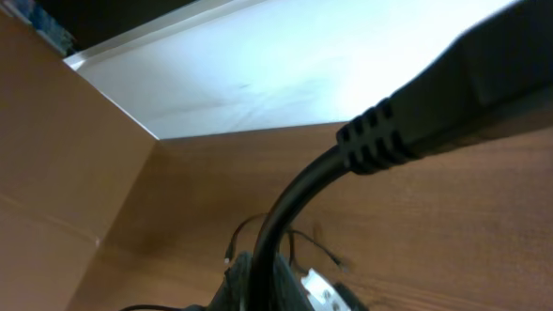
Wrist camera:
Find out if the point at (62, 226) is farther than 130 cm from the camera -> No.
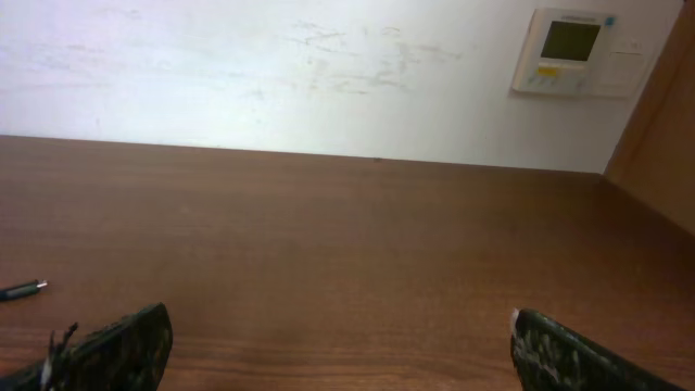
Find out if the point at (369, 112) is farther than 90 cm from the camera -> No.
